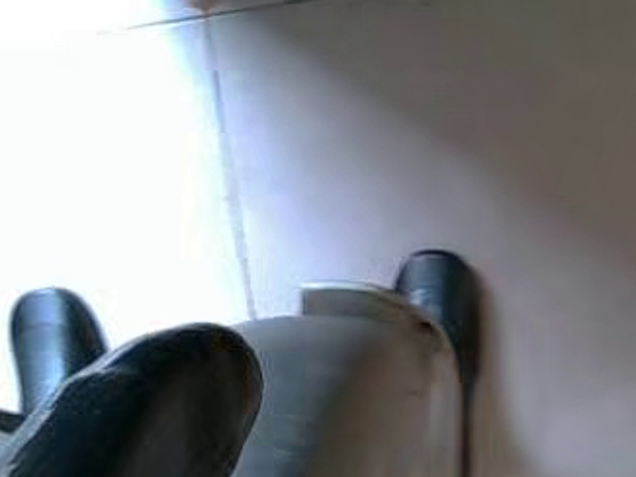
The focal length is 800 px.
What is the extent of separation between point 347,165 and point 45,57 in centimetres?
24.7

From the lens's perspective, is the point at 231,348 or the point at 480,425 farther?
the point at 480,425

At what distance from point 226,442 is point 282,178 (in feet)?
1.74

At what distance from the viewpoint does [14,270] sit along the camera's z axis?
26.00 inches

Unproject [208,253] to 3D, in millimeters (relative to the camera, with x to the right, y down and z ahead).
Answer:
(-83, 12, 634)

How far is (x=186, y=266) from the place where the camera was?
0.64 m

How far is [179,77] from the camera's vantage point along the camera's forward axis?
634 millimetres

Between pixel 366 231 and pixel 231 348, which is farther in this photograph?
pixel 366 231

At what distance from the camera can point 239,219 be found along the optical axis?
24.78 inches

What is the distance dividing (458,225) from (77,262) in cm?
29.9

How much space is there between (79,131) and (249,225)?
151 millimetres

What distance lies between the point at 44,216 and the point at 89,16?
0.517ft

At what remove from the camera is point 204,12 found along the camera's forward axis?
62.9 centimetres

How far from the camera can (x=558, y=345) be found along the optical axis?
59.0 cm

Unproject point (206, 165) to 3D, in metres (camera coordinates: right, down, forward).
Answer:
(-0.084, -0.055, 0.633)

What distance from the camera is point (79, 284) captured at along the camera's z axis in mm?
651

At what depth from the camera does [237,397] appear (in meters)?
0.10

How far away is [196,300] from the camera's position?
0.64 m

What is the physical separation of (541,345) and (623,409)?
3.21 inches

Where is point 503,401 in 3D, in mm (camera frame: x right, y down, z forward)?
(144, 127, 599)
